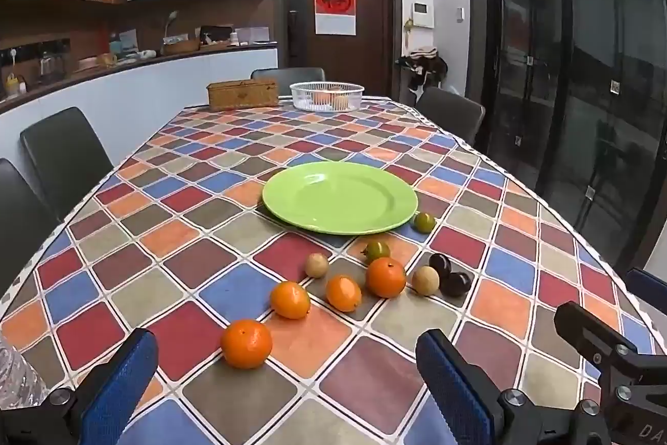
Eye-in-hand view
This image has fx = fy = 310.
Q: Planning a pinch grasp: is the larger orange @ column 246, row 343 narrower than the 7.4 cm finger gap?
A: yes
Q: The larger orange @ column 246, row 343 or the white basket @ column 311, row 96, farther from camera?
A: the white basket
